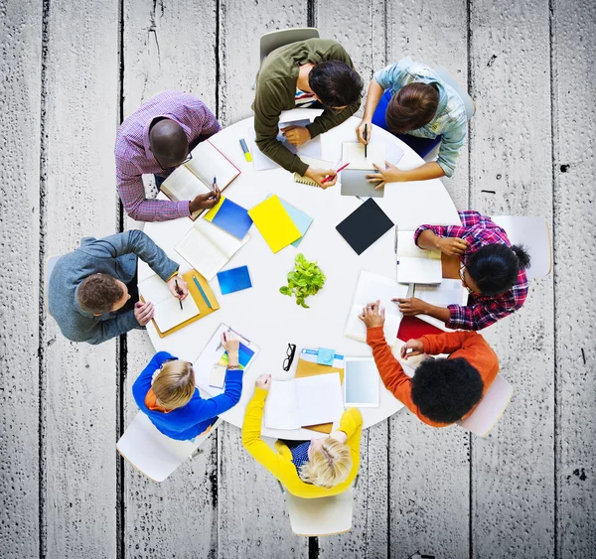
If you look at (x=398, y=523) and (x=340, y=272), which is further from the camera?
(x=398, y=523)

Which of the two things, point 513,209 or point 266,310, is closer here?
point 266,310

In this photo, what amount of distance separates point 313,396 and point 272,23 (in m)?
2.04

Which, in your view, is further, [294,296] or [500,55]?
[500,55]

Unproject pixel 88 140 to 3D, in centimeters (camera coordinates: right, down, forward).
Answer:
(-116, -77, 270)

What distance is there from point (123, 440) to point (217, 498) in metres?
0.94

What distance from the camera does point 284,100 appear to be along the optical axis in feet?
6.54

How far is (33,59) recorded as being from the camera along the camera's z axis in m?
2.72

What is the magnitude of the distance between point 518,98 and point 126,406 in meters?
2.77

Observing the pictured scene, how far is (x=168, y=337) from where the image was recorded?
2.02 m

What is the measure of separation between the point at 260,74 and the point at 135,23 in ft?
3.91

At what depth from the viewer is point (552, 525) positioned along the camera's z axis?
109 inches

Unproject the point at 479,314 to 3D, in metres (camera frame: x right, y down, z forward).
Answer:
(0.75, 0.14, 2.04)

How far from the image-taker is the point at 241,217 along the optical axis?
203 centimetres

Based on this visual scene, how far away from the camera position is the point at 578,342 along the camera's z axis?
272 cm

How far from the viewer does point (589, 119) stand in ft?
8.95

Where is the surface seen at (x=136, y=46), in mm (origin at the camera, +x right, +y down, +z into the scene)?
(-894, -1293, 2709)

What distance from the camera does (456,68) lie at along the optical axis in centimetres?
274

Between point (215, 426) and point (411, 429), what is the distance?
114cm

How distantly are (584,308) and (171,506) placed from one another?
255 centimetres

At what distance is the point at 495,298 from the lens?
2033mm
